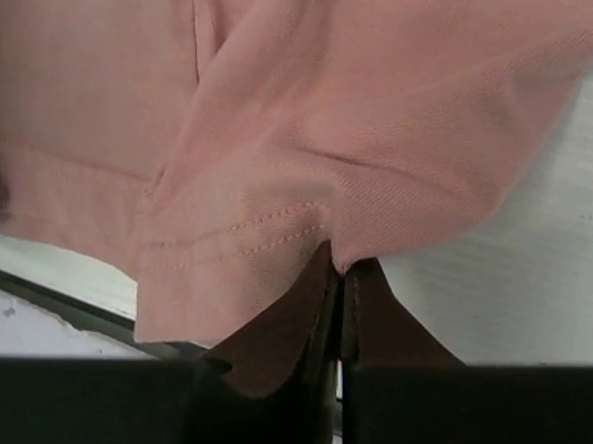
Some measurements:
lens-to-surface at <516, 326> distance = 183 millimetres.
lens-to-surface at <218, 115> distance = 186 millimetres.
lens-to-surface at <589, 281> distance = 168 millimetres.
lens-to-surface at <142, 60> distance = 200 millimetres.
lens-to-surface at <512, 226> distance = 171 millimetres.
